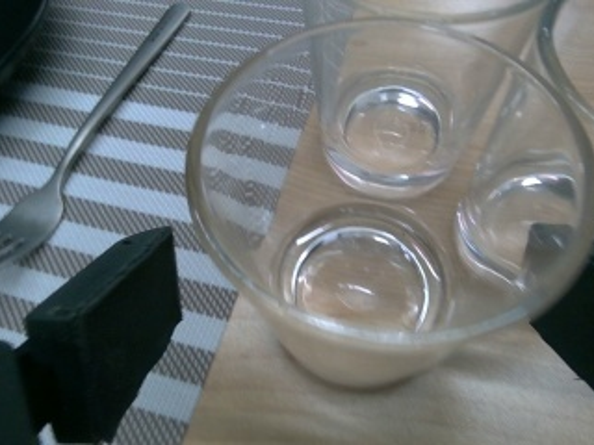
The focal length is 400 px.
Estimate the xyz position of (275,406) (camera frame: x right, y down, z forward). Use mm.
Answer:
(-7, 60, 130)

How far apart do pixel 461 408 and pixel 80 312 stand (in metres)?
0.12

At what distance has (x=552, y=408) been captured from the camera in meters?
0.12

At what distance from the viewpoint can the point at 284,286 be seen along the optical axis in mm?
148

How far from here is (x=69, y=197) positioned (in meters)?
0.18

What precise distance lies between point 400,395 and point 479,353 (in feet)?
0.10

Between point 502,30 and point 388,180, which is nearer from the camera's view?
point 388,180

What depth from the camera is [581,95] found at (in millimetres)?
185

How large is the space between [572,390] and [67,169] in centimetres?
21.3

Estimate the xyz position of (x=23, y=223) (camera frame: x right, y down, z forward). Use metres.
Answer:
(-0.112, 0.000, 0.170)

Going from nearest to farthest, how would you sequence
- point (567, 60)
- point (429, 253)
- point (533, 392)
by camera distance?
point (533, 392), point (429, 253), point (567, 60)

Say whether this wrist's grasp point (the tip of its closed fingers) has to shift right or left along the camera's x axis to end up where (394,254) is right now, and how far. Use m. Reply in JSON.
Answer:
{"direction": "right", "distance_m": 0.023}

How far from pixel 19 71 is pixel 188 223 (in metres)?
0.14

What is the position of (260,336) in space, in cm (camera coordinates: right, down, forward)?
(-1.2, 4.0, 14.1)

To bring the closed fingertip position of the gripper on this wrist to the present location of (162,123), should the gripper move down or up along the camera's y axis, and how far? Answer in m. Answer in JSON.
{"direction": "up", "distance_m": 0.055}

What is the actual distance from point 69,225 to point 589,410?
20.0cm

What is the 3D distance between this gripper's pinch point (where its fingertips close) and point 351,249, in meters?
0.04

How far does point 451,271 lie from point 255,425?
0.09m

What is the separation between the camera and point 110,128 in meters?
0.19

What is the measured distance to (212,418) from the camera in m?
0.13

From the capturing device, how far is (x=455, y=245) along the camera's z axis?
0.15m

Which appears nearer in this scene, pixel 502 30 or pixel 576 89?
pixel 576 89

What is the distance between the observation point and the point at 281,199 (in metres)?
0.17

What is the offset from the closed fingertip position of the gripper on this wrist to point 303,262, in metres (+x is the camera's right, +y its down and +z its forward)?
(-0.012, 0.007, 0.041)

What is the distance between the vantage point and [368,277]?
149 millimetres

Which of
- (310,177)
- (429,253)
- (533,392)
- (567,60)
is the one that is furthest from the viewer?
(567,60)

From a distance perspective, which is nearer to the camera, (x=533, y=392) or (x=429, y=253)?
(x=533, y=392)
